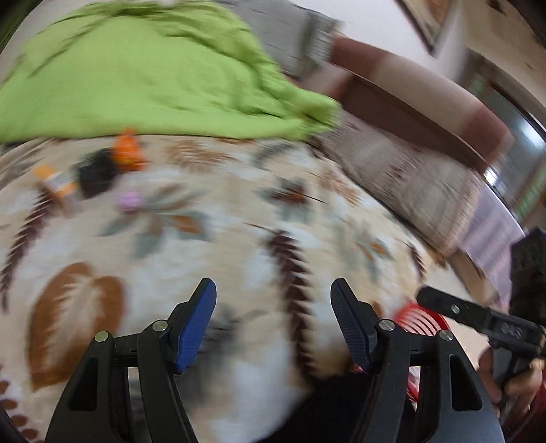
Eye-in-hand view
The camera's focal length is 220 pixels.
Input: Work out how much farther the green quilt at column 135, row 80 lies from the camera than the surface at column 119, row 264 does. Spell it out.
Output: one hundred seventy-nine millimetres
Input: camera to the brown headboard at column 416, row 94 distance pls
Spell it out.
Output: five hundred sixty-nine millimetres
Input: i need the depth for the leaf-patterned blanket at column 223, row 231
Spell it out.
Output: two hundred eighty-nine millimetres
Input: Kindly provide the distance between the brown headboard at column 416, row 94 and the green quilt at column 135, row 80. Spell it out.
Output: nine hundred six millimetres
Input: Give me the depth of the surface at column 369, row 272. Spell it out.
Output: three hundred thirty-six millimetres
